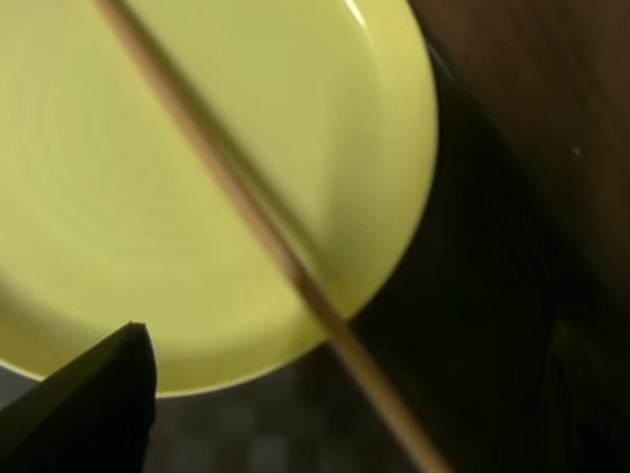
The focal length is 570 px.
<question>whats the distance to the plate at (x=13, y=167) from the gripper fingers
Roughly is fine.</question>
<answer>14 centimetres.</answer>
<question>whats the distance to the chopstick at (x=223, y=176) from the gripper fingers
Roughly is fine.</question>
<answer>12 centimetres.</answer>
